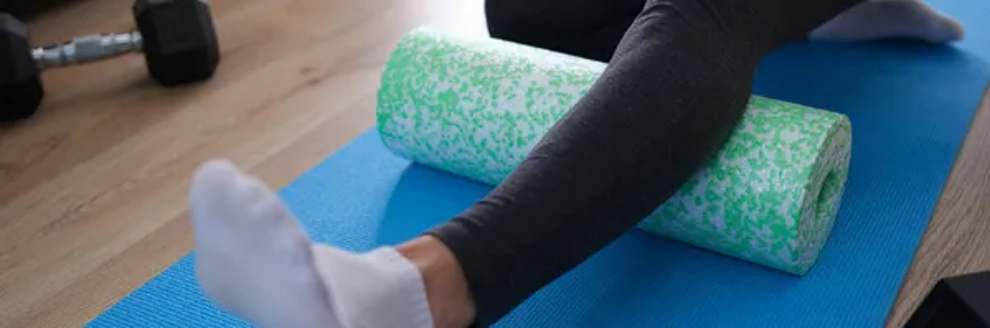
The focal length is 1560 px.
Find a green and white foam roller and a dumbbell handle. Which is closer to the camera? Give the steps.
Green and white foam roller: at (540, 88), depth ≈ 140.6 cm
Dumbbell handle: at (88, 50), depth ≈ 170.6 cm
Depths: 140.6 < 170.6
Closer to the camera: green and white foam roller
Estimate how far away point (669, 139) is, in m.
1.24
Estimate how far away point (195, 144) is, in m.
1.63
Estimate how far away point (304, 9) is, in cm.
197.6
